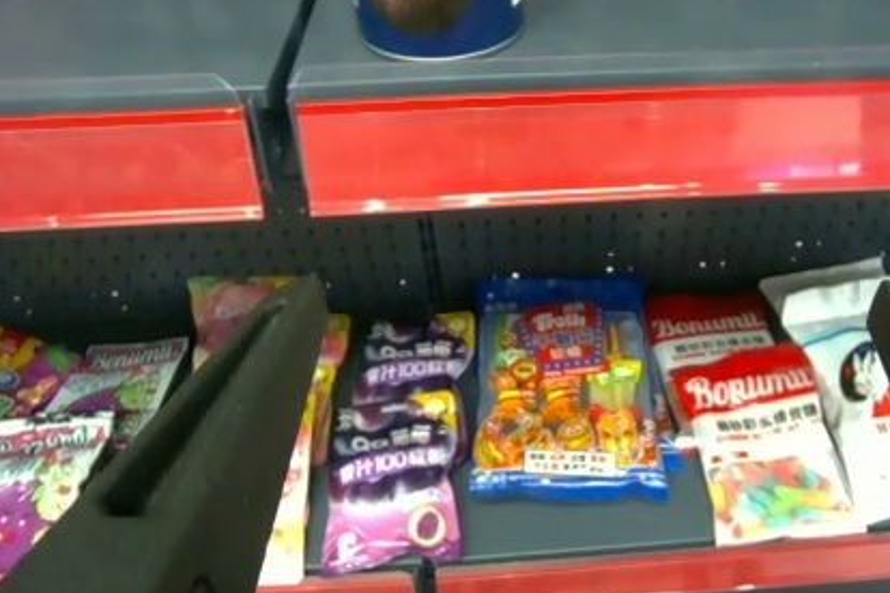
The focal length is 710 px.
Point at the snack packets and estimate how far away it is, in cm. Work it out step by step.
Position in the image: (551, 385)
Edges: (480, 388), (652, 388)
Span in pixels = 652 - 480 = 172 px
True span: about 15.1 cm
Depth = focal length * true span / span in pixels = 710 * 15.1 / 172 = 62.3 cm
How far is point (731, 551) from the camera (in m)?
0.561
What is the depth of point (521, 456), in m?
0.578
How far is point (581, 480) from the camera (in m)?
0.569
